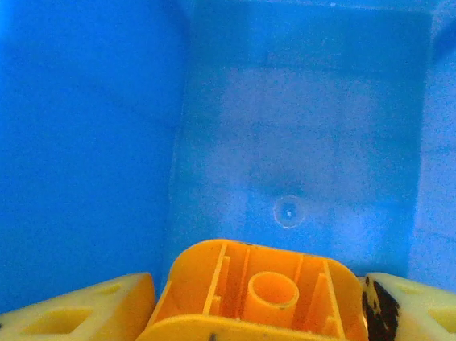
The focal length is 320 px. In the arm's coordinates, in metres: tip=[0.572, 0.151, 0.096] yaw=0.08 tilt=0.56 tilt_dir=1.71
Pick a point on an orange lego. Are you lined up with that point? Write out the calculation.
Orange lego: at (257, 298)
Where the gripper would land: (258, 289)
Error right in the picture ≈ 0.000 m
Error up in the picture ≈ 0.002 m
Picture right, in the arm's axes = (cos(yaw), sin(yaw)) = (cos(0.08), sin(0.08)) = (0.997, 0.080)
Picture up, in the arm's axes = (-sin(yaw), cos(yaw)) = (-0.080, 0.997)
Move = error right × picture right + error up × picture up = 0.000 × (0.997, 0.080) + 0.002 × (-0.080, 0.997) = (0.000, 0.002) m
Target = tip + move = (0.572, 0.151) + (0.000, 0.002) = (0.572, 0.153) m
Length of the move = √(0.000² + 0.002²) = 0.002 m
Lined up (within 0.02 m)? 0.002 < 0.02, so yes
